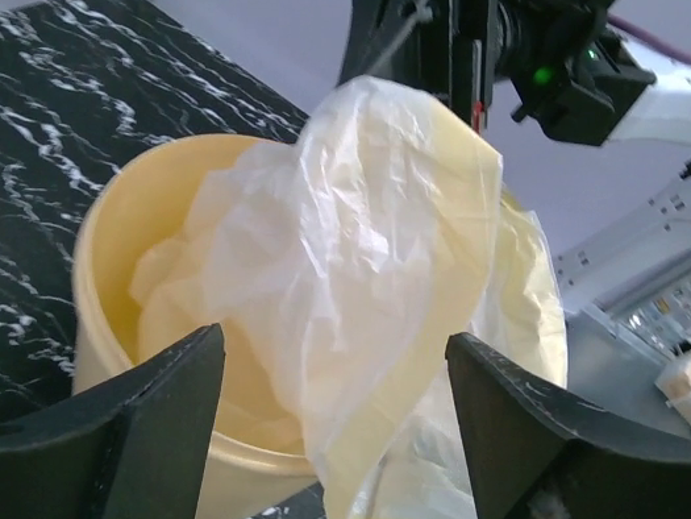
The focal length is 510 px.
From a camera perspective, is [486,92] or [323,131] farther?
[486,92]

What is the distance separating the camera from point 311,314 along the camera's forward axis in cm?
20.7

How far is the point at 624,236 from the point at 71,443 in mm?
577

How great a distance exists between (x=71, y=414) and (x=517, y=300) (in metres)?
0.166

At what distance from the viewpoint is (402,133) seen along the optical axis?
0.200 m

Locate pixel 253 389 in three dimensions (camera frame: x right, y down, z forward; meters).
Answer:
(-0.045, 0.064, 0.249)

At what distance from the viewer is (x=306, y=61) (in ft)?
2.906

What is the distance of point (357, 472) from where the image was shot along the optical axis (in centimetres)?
20.4

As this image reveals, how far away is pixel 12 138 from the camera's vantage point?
573 mm

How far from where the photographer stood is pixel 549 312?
201 mm

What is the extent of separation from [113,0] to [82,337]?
752 mm

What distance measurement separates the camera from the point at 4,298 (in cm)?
46.6

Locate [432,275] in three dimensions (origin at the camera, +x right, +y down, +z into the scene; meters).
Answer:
(0.035, 0.007, 0.205)

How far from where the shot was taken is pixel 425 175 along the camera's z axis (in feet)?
0.650

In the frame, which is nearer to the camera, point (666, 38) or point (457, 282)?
point (457, 282)

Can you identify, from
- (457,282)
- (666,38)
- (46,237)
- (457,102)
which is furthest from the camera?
(666,38)

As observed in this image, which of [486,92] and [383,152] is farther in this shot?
[486,92]

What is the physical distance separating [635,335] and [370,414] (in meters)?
0.914

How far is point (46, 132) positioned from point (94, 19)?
0.267 meters

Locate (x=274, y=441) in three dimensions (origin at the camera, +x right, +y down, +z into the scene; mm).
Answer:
(-36, 93, 257)

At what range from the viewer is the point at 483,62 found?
0.846 ft

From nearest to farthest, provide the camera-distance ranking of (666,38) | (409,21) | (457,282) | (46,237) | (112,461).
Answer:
(112,461)
(457,282)
(409,21)
(46,237)
(666,38)

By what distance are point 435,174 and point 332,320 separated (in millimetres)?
71
